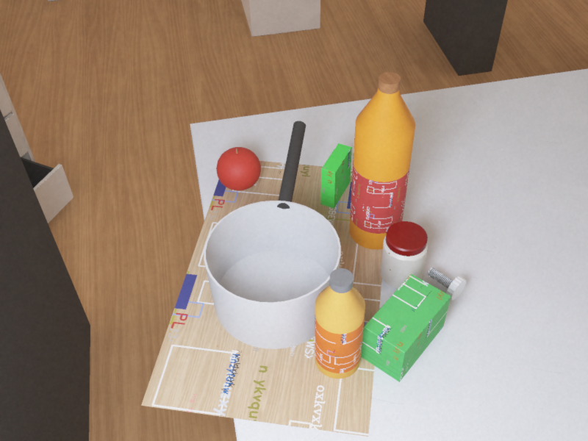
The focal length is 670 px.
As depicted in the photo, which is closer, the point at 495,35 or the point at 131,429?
the point at 131,429

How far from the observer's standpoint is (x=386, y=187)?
3.347 feet

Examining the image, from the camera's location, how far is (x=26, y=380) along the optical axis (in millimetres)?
1173

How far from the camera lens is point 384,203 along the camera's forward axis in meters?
1.046

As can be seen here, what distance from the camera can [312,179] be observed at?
4.090ft

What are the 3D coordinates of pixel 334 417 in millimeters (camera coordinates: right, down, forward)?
(55, 270, 917)

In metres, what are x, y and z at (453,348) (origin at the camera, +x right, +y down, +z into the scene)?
(0.235, 0.188, 0.990)

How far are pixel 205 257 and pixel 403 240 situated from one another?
29.7cm

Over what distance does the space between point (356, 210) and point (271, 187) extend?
0.688ft

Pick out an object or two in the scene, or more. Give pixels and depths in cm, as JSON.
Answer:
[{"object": "bolt", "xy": [448, 283], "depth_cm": 104.2}, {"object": "bottle", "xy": [381, 163], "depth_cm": 98.6}, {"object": "pot", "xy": [272, 264], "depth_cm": 110.2}]

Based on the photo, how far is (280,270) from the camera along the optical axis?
1.092 meters

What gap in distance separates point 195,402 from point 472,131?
0.764 metres

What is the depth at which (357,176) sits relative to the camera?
3.394ft

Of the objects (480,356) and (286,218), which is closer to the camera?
(480,356)

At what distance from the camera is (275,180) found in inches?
49.11

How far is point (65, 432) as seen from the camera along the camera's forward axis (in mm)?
1373

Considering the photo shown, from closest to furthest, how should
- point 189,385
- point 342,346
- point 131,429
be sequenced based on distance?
1. point 342,346
2. point 189,385
3. point 131,429

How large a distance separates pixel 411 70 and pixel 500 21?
1.199ft
